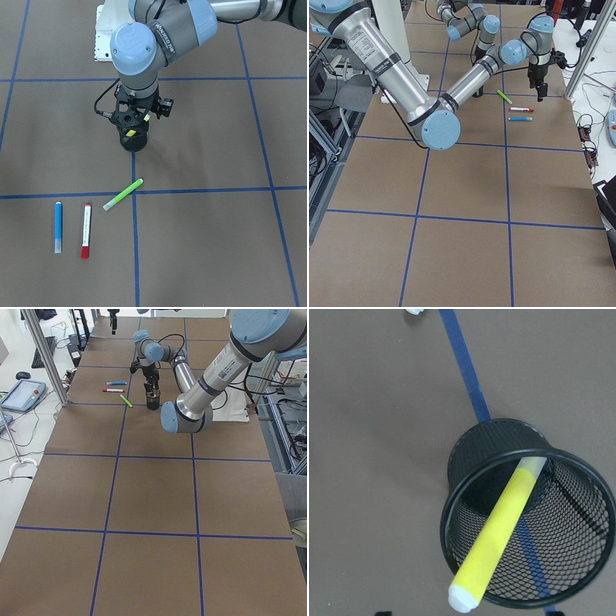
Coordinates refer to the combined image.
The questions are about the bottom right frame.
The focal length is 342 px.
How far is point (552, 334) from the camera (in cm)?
24.0
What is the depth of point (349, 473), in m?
0.27
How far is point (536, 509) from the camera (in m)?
0.26
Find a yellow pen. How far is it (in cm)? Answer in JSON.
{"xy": [499, 534], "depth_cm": 17.7}
